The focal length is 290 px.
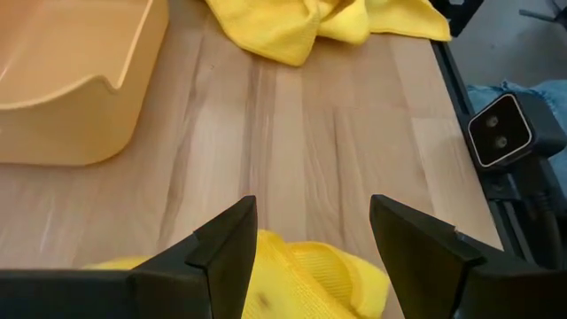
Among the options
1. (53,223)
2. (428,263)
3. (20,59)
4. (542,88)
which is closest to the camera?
(428,263)

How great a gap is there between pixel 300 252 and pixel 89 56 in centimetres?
24.7

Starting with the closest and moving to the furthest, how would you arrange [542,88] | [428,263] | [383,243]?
[428,263] → [383,243] → [542,88]

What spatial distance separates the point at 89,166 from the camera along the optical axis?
0.668 ft

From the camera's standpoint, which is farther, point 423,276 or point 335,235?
point 335,235

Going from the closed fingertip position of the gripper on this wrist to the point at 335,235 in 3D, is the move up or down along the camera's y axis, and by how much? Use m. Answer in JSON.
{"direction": "down", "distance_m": 0.031}

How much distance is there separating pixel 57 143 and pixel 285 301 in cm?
15.8

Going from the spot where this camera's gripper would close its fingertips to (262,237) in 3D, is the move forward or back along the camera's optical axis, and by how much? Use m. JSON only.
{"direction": "forward", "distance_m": 0.045}

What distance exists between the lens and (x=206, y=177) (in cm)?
20.9

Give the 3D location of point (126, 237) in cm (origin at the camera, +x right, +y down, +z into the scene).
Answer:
(-10.5, 5.0, 18.7)

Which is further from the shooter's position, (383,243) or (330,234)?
(330,234)

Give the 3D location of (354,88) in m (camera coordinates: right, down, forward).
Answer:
(0.063, -0.067, 0.261)

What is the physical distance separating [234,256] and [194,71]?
0.213 meters

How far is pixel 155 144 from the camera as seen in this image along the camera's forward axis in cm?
21.6

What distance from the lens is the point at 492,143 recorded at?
0.681ft

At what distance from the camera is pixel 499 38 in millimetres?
1523

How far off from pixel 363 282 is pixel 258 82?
0.179 metres

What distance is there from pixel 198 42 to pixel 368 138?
0.180 m

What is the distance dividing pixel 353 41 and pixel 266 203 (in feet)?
0.565

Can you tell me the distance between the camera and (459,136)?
0.804 feet

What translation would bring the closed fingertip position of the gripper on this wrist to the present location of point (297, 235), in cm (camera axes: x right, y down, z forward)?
(-0.2, 3.1, 8.6)

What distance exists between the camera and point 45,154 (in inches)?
6.93

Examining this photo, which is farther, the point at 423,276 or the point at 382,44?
the point at 382,44

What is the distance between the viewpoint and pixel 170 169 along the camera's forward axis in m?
0.210

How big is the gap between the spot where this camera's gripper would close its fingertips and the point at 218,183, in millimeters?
114

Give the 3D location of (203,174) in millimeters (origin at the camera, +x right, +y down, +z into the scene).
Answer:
(-60, 9, 210)

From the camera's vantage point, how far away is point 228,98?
240mm
